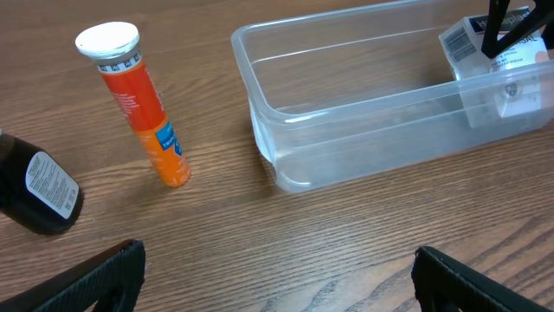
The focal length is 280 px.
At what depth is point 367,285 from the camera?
20.1 cm

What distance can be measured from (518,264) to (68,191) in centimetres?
35.8

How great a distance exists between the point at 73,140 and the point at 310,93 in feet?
0.89

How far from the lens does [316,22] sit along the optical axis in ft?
0.81

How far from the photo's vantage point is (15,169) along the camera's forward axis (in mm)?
187

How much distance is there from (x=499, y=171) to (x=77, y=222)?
38.3 centimetres

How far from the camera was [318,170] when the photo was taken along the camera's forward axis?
0.749ft

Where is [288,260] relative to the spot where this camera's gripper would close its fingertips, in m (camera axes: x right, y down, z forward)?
(0.009, 0.045, 0.118)

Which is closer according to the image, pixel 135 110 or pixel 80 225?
pixel 135 110

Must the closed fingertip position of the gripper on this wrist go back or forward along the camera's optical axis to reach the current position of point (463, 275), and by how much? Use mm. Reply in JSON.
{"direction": "back", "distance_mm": 24}

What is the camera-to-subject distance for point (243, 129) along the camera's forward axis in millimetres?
307

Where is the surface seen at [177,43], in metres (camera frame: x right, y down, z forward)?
(-0.157, -0.175, 0.433)

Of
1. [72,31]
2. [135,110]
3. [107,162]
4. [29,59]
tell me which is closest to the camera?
[135,110]

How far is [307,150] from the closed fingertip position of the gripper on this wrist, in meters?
0.11

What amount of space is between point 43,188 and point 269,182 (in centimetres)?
17.5

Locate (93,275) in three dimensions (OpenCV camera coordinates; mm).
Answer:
(-46, 30, 70)

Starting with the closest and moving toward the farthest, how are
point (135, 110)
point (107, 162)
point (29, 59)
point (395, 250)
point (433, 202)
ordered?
point (135, 110)
point (395, 250)
point (433, 202)
point (107, 162)
point (29, 59)

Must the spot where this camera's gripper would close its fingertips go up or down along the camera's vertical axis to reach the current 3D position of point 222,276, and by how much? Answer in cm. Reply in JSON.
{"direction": "down", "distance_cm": 5.4}

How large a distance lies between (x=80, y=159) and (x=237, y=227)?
18.5 cm

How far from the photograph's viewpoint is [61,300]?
60 mm

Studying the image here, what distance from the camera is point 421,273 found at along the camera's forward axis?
91 millimetres

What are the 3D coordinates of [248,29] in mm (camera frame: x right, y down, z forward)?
(-25, -107, 234)

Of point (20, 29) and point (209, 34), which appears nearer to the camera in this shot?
point (209, 34)

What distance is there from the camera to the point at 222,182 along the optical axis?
0.859ft

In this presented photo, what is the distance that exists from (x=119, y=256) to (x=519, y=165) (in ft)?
1.09

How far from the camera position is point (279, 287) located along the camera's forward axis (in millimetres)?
201

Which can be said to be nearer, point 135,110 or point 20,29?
point 135,110
